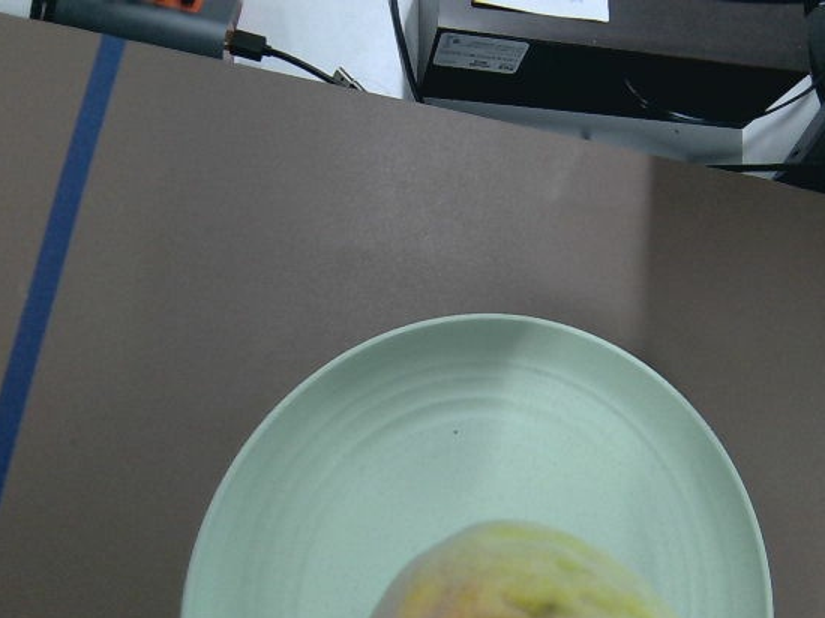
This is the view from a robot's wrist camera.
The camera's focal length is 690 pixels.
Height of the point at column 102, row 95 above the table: 0.0 inches
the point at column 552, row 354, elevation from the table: 0.7 inches
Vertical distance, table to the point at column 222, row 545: 0.9 inches
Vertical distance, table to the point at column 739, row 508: 1.1 inches
